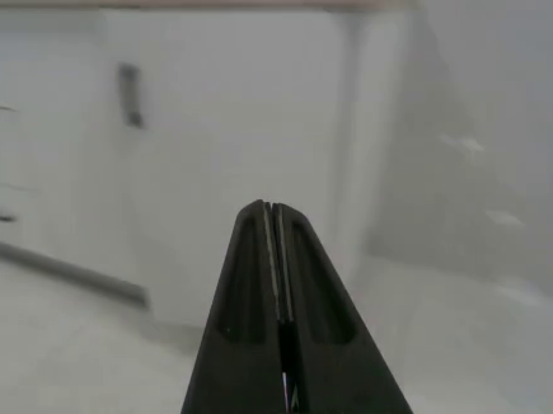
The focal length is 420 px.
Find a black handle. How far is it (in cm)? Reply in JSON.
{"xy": [127, 70], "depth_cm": 79.2}
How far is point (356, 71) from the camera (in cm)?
63.2
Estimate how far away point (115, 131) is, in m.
0.874
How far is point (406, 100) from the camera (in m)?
1.148
